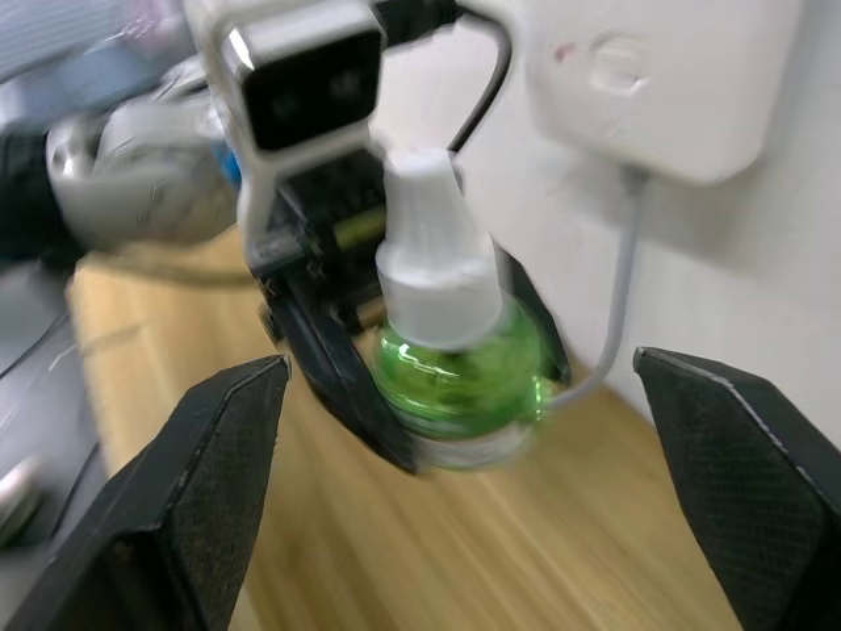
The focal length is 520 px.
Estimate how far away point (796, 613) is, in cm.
6.3
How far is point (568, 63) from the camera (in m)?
0.21
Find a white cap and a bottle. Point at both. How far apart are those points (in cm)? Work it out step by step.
White cap: at (436, 262), depth ≈ 11.8 cm
Bottle: at (456, 360), depth ≈ 12.9 cm
Gap in the image plane ≈ 2.4 cm
Depth gap = 12.9 - 11.8 = 1.1 cm
Straight-line distance = √(gap in the image plane² + depth gap²) = √(2.4² + 1.1²) = 2.6 cm
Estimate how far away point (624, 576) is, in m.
0.26
